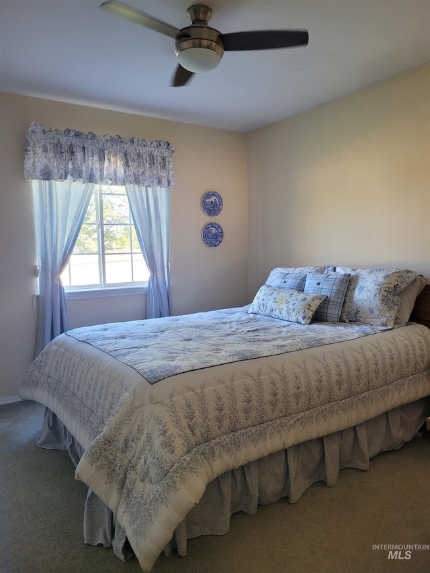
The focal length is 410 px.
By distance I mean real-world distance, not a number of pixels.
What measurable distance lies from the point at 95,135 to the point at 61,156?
39 centimetres

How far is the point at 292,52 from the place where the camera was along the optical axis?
9.27ft

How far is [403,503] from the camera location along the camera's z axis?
2121mm

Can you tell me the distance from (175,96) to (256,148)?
1.41 meters

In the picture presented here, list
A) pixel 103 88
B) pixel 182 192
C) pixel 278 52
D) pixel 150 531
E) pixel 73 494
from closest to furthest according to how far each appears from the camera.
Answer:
pixel 150 531 < pixel 73 494 < pixel 278 52 < pixel 103 88 < pixel 182 192

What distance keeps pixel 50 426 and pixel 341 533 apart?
6.39 ft

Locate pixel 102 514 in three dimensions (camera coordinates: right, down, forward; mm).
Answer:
(-519, 1051, 1906)

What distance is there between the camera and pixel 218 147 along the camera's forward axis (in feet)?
15.3

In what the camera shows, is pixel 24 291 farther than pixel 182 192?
No

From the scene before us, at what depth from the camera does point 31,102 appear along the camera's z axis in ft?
11.7

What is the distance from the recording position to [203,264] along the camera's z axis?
4.64 metres

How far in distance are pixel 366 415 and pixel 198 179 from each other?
10.1 feet

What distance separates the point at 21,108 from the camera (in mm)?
3543

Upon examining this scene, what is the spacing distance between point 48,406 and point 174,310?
203 cm

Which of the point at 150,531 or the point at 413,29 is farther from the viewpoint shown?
the point at 413,29

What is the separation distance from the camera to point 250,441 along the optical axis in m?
1.93

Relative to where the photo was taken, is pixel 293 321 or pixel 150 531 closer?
pixel 150 531

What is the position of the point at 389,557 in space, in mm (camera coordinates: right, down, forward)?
(746, 1158, 1767)

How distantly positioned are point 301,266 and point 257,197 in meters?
1.03

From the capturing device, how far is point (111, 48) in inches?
107

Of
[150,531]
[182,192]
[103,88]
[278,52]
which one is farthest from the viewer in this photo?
[182,192]

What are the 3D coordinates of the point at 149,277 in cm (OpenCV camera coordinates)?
(-67, -10, 424)

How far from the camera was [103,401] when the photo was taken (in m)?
2.04
